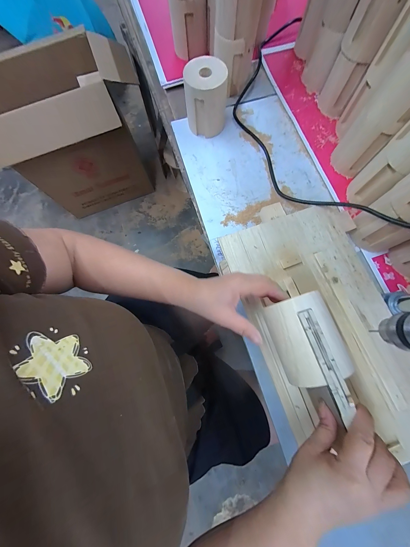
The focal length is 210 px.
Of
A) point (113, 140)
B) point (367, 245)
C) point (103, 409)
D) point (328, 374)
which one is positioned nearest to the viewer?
point (103, 409)

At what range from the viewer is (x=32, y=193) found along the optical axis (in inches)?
51.48

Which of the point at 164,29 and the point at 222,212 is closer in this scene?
the point at 222,212

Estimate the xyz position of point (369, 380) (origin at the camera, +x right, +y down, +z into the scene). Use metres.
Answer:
(0.240, 0.155, 0.307)

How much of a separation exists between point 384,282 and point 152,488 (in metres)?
0.44

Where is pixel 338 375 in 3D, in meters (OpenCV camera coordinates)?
(0.147, 0.111, 0.232)

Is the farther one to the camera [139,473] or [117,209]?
[117,209]

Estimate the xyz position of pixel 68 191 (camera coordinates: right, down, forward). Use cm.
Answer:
(-65.3, -39.0, 101.0)

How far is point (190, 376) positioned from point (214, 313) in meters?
0.15

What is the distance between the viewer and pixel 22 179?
1.33 m

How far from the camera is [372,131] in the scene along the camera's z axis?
35.3 centimetres

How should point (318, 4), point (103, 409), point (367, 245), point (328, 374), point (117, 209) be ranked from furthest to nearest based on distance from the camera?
point (117, 209), point (318, 4), point (367, 245), point (328, 374), point (103, 409)

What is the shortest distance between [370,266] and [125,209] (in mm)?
1177

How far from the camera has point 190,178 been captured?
44.9 cm

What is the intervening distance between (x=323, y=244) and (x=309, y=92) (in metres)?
0.41

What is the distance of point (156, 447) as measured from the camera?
0.18 metres

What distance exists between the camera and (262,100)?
49.3cm

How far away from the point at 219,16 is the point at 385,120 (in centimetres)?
34.9

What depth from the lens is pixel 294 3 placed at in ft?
2.03

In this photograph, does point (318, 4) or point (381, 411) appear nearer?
point (381, 411)

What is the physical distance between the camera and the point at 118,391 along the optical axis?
0.17 meters

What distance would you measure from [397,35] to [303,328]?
1.463 ft

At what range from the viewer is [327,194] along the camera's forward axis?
42.8 centimetres
